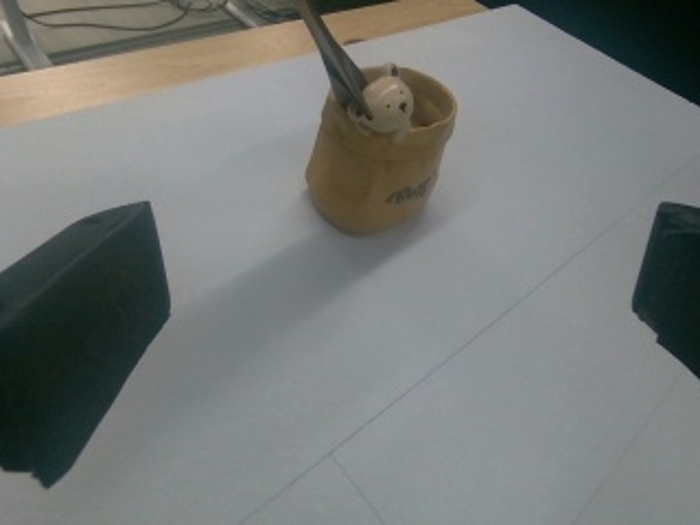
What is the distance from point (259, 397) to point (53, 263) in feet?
0.57

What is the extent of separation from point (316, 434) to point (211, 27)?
1835mm

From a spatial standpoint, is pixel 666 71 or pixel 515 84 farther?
pixel 666 71

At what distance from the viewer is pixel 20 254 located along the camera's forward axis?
0.26m

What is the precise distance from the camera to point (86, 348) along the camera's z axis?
0.223 feet

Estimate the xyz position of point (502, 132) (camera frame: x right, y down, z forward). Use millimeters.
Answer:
(133, -114, 409)

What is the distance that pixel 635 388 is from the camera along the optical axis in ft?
0.85

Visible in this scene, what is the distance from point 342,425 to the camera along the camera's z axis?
0.737ft

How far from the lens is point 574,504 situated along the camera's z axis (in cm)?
21.4

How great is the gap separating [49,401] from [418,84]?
0.28m

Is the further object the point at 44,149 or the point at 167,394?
the point at 44,149

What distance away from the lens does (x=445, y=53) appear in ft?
1.61

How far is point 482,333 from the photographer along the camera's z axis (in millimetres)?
270

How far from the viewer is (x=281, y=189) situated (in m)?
0.32

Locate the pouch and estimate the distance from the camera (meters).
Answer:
[377,165], 0.262 meters

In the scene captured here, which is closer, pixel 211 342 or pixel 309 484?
pixel 309 484

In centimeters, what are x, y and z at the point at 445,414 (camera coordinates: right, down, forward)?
(4.8, 7.6, 23.5)

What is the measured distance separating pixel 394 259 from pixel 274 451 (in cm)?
13.5
